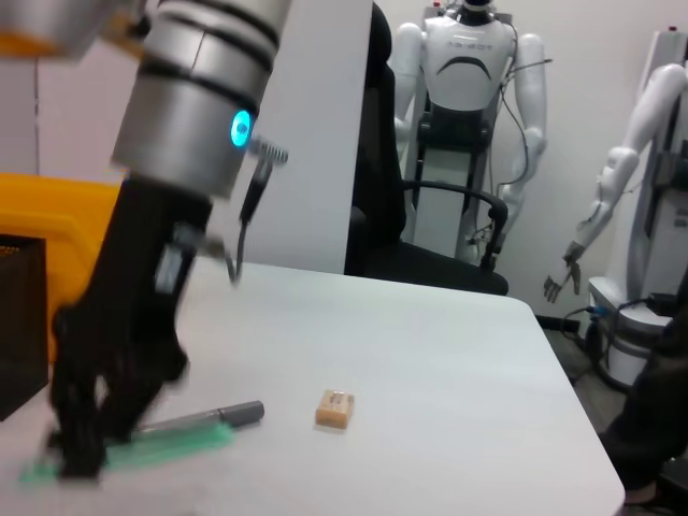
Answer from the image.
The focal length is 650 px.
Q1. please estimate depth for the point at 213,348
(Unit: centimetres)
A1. 56.8 centimetres

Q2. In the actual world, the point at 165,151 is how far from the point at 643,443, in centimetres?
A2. 145.4 centimetres

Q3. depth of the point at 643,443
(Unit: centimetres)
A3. 147.0 centimetres

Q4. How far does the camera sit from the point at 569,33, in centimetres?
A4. 256.1 centimetres

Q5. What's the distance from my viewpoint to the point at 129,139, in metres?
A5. 0.329 metres

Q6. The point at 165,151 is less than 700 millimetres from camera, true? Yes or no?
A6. yes

